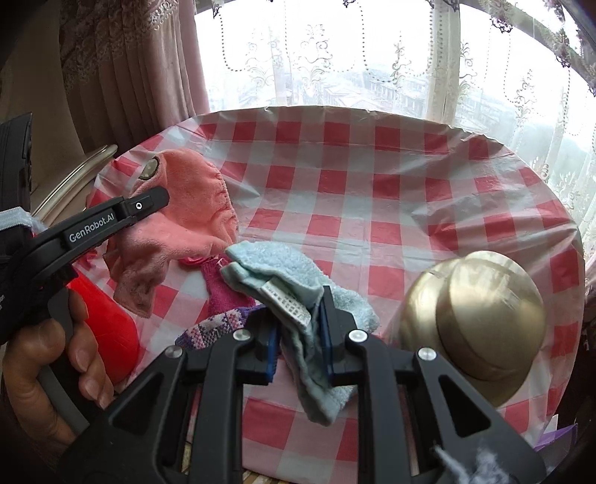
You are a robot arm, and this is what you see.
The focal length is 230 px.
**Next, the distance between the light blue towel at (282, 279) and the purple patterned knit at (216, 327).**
19.5 centimetres.

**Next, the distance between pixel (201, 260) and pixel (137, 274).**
23.2 centimetres.

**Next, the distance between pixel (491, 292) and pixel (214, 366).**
15.6 centimetres.

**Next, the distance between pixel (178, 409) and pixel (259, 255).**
7.3 centimetres.

